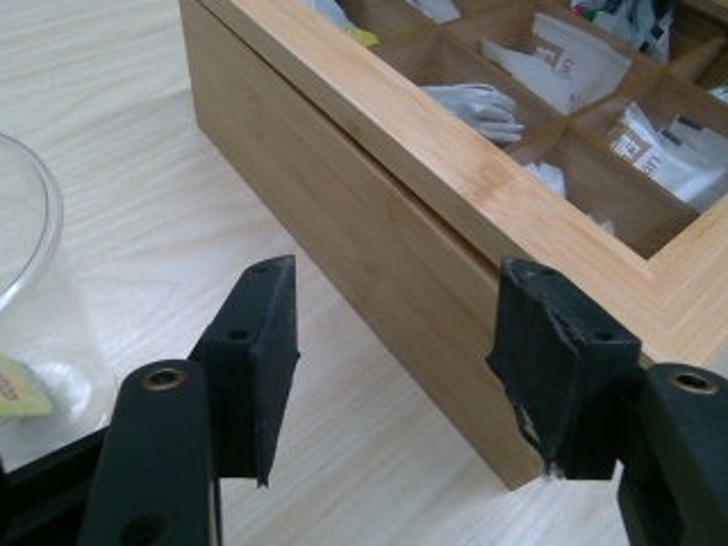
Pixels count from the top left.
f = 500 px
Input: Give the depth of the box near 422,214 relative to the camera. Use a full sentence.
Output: The distance from the camera to the box near 422,214 is 14.4 cm.
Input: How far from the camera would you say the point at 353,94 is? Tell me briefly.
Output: The point at 353,94 is at a depth of 14.7 cm.
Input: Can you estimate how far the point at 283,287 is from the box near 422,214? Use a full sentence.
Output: The distance separating the box near 422,214 and the point at 283,287 is roughly 6.4 cm.
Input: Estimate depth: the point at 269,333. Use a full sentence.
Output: Looking through the camera, the point at 269,333 is about 8.0 cm away.
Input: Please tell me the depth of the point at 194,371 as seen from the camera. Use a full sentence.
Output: The point at 194,371 appears at a camera distance of 7.2 cm.
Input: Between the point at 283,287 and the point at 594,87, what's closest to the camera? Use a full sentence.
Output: Of the two, the point at 283,287 and the point at 594,87, the one nearest the camera is the point at 283,287.
